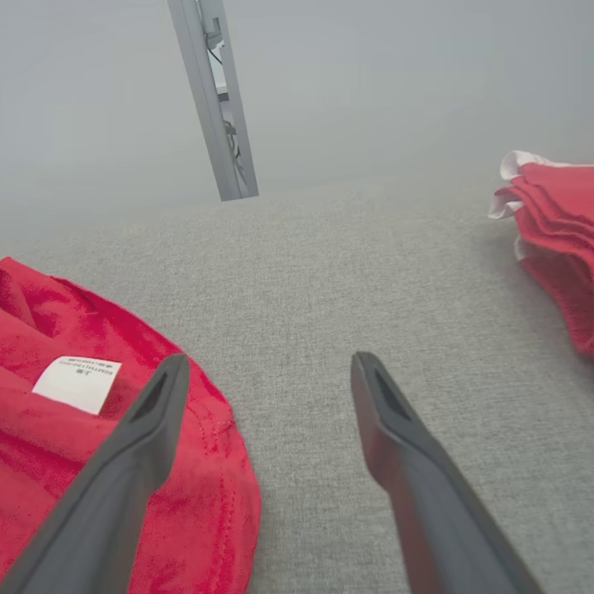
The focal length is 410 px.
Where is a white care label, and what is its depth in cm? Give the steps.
Pixel: (76, 380)
Edges: (47, 367), (108, 389)
Apparent size = √((108 − 47)² + (389 − 367)²) = 65 px
Real size ≈ 2.6 cm
Depth = focal length × real size ÷ apparent size = 410 × 2.6 ÷ 65 = 16.4 cm
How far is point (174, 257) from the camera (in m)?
0.314
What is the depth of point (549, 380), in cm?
17.6
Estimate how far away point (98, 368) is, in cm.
16.7
